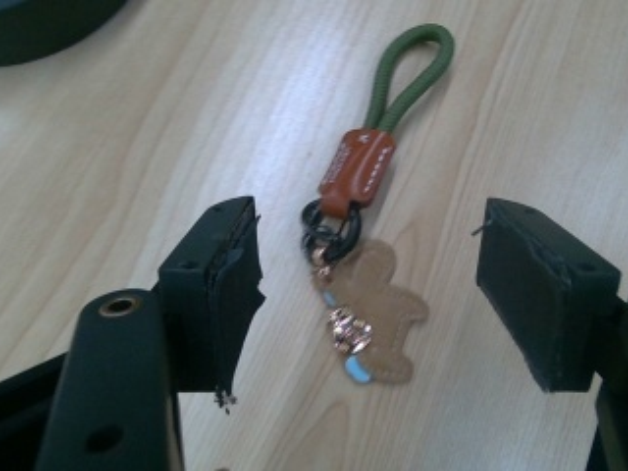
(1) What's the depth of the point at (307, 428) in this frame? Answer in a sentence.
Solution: The distance from the camera to the point at (307, 428) is 6.7 inches.
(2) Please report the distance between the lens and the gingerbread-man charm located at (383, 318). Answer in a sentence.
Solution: The depth at the gingerbread-man charm located at (383, 318) is 6.8 inches.
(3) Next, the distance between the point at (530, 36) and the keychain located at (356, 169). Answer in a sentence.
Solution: A string stretched from the point at (530, 36) to the keychain located at (356, 169) would measure 4.6 inches.
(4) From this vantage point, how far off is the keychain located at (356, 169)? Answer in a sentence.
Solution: In this image, the depth of the keychain located at (356, 169) is roughly 6.8 inches.
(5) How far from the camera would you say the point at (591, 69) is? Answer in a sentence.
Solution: The estimated depth of the point at (591, 69) from the camera is 7.7 inches.
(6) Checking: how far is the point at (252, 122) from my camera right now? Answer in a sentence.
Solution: Measured from the camera, the point at (252, 122) is 7.8 inches away.
